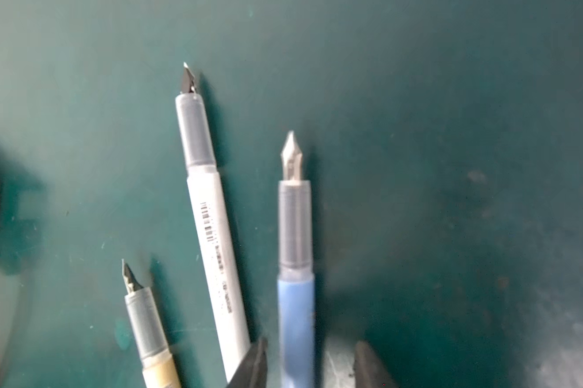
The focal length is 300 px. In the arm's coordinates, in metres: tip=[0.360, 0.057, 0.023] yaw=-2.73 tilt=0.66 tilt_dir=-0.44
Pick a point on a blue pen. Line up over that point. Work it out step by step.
Blue pen: pixel (296, 324)
Where the gripper would land: (315, 350)
Gap right in the image: about -0.005 m
Gap up in the image: about 0.009 m
Image right, in the arm's axes = (cos(yaw), sin(yaw)) = (cos(-2.73), sin(-2.73)) = (-0.916, -0.400)
Image up, in the arm's axes = (-sin(yaw), cos(yaw)) = (0.400, -0.916)
Move = gap right * image right + gap up * image up = -0.005 * (-0.916, -0.400) + 0.009 * (0.400, -0.916) = (0.008, -0.006) m
New position = tip + move = (0.360, 0.057) + (0.008, -0.006) = (0.368, 0.051) m
Length of the move = sqrt(0.008^2 + (-0.006)^2) = 0.010 m
Lined up before moving (within 0.02 m)? 0.010 < 0.02, so yes
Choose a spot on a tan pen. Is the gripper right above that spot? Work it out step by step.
Tan pen: pixel (155, 360)
Where the gripper would land: (315, 350)
Gap right in the image: about -0.073 m
Gap up in the image: about -0.018 m
Image right, in the arm's axes = (cos(yaw), sin(yaw)) = (cos(-2.73), sin(-2.73)) = (-0.916, -0.400)
Image up, in the arm's axes = (-sin(yaw), cos(yaw)) = (0.400, -0.916)
Move = gap right * image right + gap up * image up = -0.073 * (-0.916, -0.400) + (-0.018) * (0.400, -0.916) = (0.060, 0.046) m
New position = tip + move = (0.360, 0.057) + (0.060, 0.046) = (0.420, 0.103) m
Length of the move = sqrt(0.060^2 + 0.046^2) = 0.076 m
Lined up (within 0.02 m)? 0.076 >= 0.02, so no
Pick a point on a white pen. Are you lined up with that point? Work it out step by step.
White pen: pixel (213, 232)
Where the gripper would land: (315, 350)
Gap right in the image: about -0.041 m
Gap up in the image: about 0.035 m
Image right, in the arm's axes = (cos(yaw), sin(yaw)) = (cos(-2.73), sin(-2.73)) = (-0.916, -0.400)
Image up, in the arm's axes = (-sin(yaw), cos(yaw)) = (0.400, -0.916)
Move = gap right * image right + gap up * image up = -0.041 * (-0.916, -0.400) + 0.035 * (0.400, -0.916) = (0.052, -0.016) m
New position = tip + move = (0.360, 0.057) + (0.052, -0.016) = (0.412, 0.041) m
Length of the move = sqrt(0.052^2 + (-0.016)^2) = 0.054 m
Lined up (within 0.02 m)? 0.054 >= 0.02, so no
